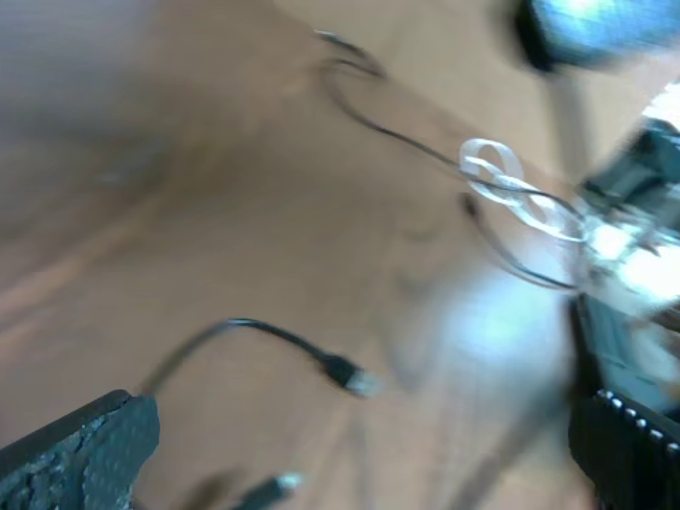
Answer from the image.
Can you tell how far pixel (72, 318) is from the camera?
258 mm.
How much further away from here is pixel (502, 289) than pixel (16, 387)?
245 mm.
Figure out whether pixel (544, 390) or pixel (655, 478) is nearer the camera.
Pixel (655, 478).
